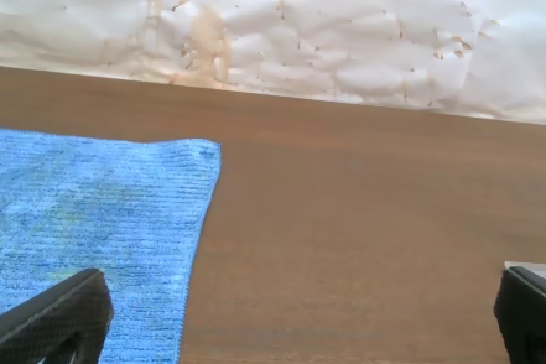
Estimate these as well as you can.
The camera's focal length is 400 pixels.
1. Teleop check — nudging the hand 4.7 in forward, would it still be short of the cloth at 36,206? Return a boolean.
true
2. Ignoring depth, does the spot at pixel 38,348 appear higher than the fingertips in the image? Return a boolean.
False.
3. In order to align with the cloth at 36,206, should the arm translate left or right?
Should be left.
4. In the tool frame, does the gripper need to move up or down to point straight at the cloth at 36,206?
Move the gripper down.
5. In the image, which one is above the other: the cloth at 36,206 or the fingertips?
The cloth at 36,206 appears above the fingertips in the image.
